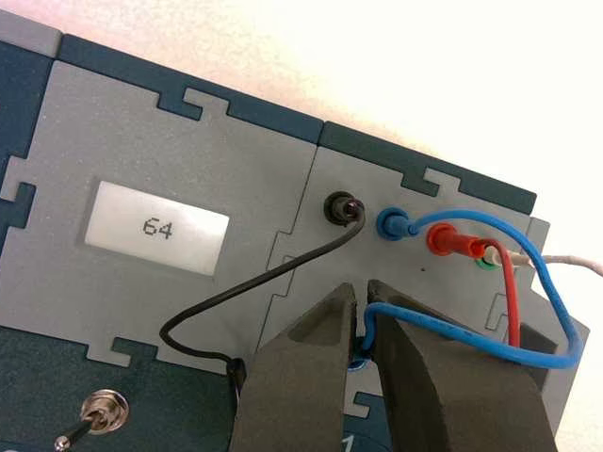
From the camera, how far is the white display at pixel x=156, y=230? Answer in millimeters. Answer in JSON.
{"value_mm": 161}
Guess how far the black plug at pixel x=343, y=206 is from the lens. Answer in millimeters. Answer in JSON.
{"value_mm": 157}
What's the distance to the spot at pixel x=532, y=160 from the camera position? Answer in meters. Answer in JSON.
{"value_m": 0.24}
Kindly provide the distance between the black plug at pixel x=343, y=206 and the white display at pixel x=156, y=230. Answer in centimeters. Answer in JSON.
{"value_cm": 7}
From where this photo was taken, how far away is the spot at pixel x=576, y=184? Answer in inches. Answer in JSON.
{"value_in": 9}
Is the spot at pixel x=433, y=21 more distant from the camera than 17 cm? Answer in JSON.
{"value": true}
